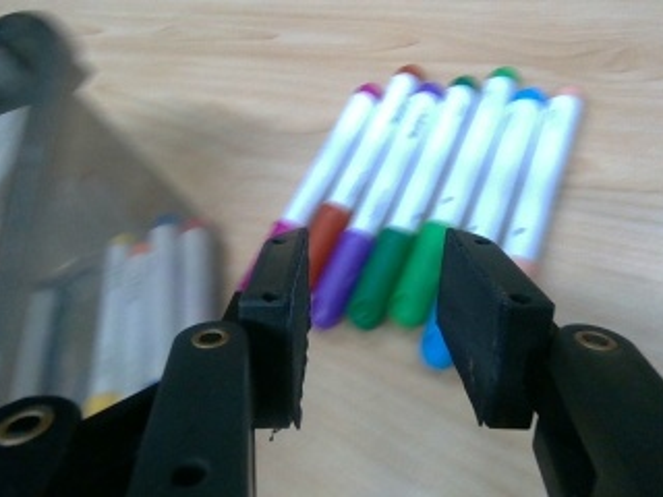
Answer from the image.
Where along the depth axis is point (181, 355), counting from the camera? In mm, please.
The depth is 68 mm.

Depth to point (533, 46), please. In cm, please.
Maybe 23.0 cm.

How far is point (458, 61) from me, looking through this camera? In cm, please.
About 24.2 cm.

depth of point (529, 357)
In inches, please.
The depth is 2.9 in.

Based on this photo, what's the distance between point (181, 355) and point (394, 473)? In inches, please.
Around 5.6 in, point to point.

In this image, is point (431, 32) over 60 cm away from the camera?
No.

